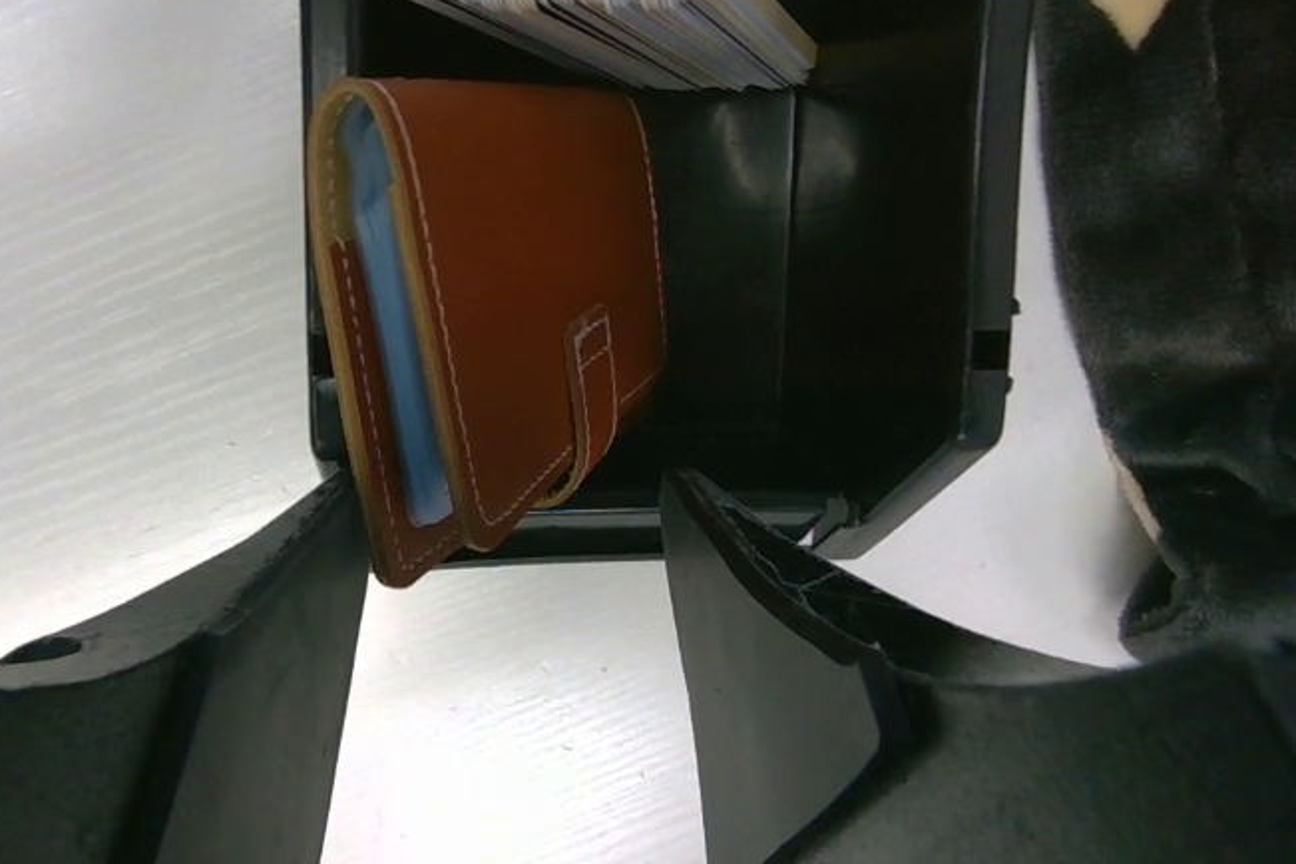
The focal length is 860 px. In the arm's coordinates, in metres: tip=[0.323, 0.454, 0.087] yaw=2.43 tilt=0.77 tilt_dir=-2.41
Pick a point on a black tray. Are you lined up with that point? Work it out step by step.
Black tray: at (835, 182)
Where the gripper would land if it went straight down: (513, 486)
Offset right in the picture: about 0.080 m
Offset up in the picture: about 0.057 m
Picture right, in the arm's axes = (cos(yaw), sin(yaw)) = (cos(2.43), sin(2.43)) = (-0.757, 0.653)
Picture up, in the arm's axes = (-sin(yaw), cos(yaw)) = (-0.653, -0.757)
Move = offset right * picture right + offset up * picture up = 0.080 * (-0.757, 0.653) + 0.057 * (-0.653, -0.757) = (-0.098, 0.009) m
New position = tip + move = (0.323, 0.454) + (-0.098, 0.009) = (0.225, 0.463) m
Distance to move = sqrt((-0.098)^2 + 0.009^2) = 0.098 m
Lined up (within 0.02 m)? 0.098 >= 0.02, so no
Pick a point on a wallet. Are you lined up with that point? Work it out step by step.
Wallet: at (476, 182)
Where the gripper would land if it went straight down: (513, 486)
Offset right in the picture: about -0.006 m
Offset up in the picture: about 0.050 m
Picture right, in the arm's axes = (cos(yaw), sin(yaw)) = (cos(2.43), sin(2.43)) = (-0.757, 0.653)
Picture up, in the arm's axes = (-sin(yaw), cos(yaw)) = (-0.653, -0.757)
Move = offset right * picture right + offset up * picture up = -0.006 * (-0.757, 0.653) + 0.050 * (-0.653, -0.757) = (-0.028, -0.042) m
New position = tip + move = (0.323, 0.454) + (-0.028, -0.042) = (0.295, 0.412) m
Distance to move = sqrt((-0.028)^2 + (-0.042)^2) = 0.050 m
Lined up (within 0.02 m)? 0.050 >= 0.02, so no
